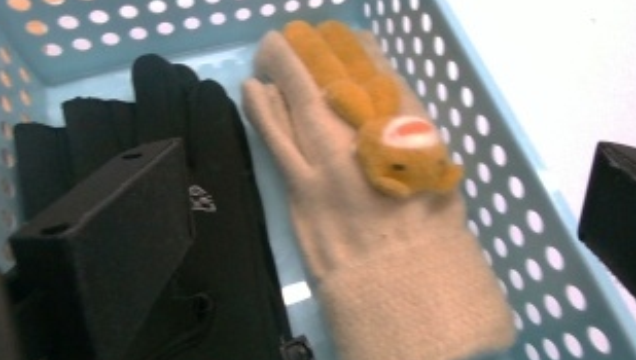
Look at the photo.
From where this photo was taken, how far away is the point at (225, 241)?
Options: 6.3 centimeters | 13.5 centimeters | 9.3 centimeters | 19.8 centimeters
19.8 centimeters

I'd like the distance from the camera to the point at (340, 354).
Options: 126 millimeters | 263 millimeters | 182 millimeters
182 millimeters

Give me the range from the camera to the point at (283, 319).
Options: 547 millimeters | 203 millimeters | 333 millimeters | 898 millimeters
203 millimeters

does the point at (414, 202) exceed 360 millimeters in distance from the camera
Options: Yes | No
No

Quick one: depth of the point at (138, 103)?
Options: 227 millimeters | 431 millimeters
227 millimeters

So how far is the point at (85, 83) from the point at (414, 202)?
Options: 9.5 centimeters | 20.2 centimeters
20.2 centimeters

